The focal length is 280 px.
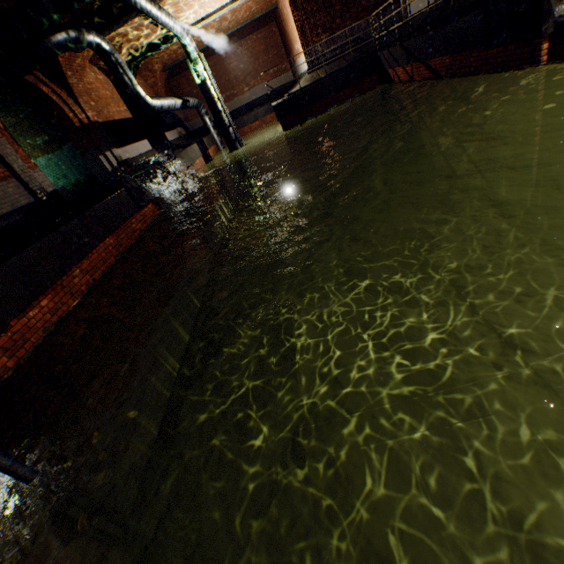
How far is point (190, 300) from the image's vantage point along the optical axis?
9391mm

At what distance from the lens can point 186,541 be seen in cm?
472

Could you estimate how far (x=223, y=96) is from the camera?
912 inches

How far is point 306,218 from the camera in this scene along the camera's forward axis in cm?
1435

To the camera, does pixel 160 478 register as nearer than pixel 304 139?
Yes

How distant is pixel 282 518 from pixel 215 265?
9.16 m

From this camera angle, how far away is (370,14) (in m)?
13.3

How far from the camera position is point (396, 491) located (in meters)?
4.62

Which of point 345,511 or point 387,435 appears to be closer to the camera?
point 345,511

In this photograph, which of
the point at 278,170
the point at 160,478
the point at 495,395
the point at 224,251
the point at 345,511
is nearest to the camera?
the point at 345,511

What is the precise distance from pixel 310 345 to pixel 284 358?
2.71ft

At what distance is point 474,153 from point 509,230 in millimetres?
2752

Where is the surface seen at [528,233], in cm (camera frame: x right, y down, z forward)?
(593, -116, 679)

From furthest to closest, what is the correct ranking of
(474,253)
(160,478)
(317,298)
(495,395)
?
(317,298) > (474,253) > (160,478) > (495,395)

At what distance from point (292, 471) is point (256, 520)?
37.3 inches

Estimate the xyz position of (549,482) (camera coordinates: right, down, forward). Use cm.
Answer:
(378, 283, 398)

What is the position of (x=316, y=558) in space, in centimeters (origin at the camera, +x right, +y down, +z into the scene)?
(53, 420, 429)

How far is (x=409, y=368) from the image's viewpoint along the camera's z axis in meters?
6.09

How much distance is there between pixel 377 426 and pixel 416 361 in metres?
1.72

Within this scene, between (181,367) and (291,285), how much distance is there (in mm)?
4662

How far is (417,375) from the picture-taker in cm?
582

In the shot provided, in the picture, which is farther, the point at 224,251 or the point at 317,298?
the point at 224,251

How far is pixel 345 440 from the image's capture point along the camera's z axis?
17.7 ft
